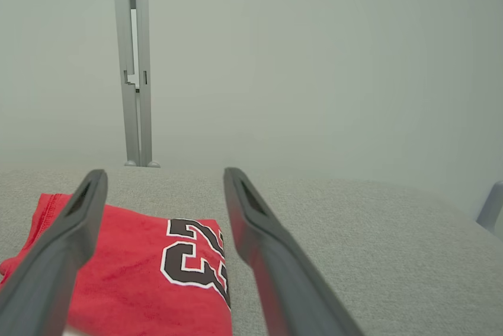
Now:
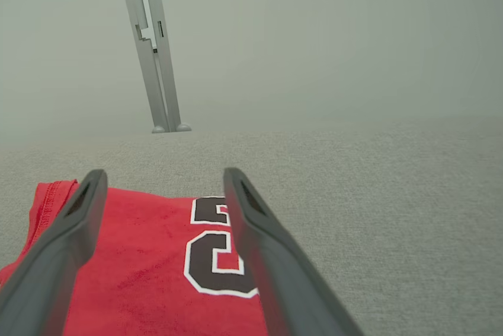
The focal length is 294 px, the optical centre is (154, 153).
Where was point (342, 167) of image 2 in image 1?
[281, 209]
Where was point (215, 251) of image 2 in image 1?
[184, 255]
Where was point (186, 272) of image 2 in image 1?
[162, 269]
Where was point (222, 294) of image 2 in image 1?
[188, 284]
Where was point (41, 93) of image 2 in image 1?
[24, 115]
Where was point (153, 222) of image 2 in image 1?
[137, 232]
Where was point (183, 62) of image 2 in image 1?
[161, 108]
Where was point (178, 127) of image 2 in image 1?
[149, 164]
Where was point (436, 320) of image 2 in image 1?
hidden
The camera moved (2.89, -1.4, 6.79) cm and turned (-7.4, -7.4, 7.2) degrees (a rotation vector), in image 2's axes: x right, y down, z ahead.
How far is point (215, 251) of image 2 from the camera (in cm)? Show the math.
Same point in image 1: (184, 255)
Lens distortion: small
Corrected for the turn = (184, 255) rotated by (7.4, 7.4, -7.2) degrees = (231, 209)
Parallax in y = 209 - 251 = -42 px
Pixels from centre = 209 - 153 = 56 px
Depth = (focal length · move down - pixels from centre · move ahead) / parallax = (294 · (-1.4) - 56 · 6.79) / (-42) = (-411.6 - 380.24) / (-42) = -791.84 / (-42) = 18.9 cm
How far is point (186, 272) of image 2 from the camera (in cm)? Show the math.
Same point in image 1: (162, 269)
Lens distortion: small
Corrected for the turn = (162, 269) rotated by (7.4, 7.4, -7.2) degrees = (211, 224)
Parallax in y = 224 - 272 = -48 px
Pixels from centre = 224 - 153 = 71 px
Depth = (focal length · move down - pixels from centre · move ahead) / parallax = (294 · (-1.4) - 71 · 6.79) / (-48) = (-411.6 - 482.09) / (-48) = -893.69 / (-48) = 18.6 cm
